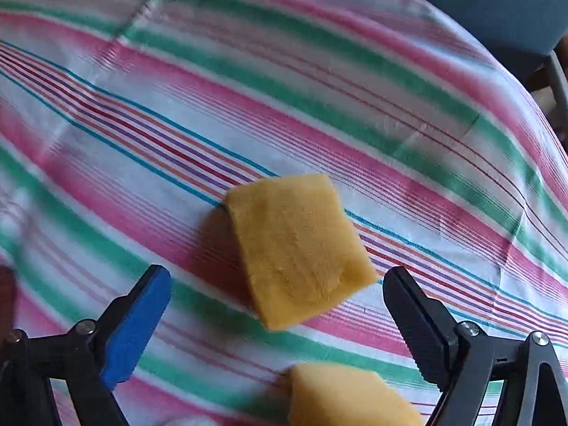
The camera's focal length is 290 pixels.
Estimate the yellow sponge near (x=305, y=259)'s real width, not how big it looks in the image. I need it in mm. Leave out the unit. 53
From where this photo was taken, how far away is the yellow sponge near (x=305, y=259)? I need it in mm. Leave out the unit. 125
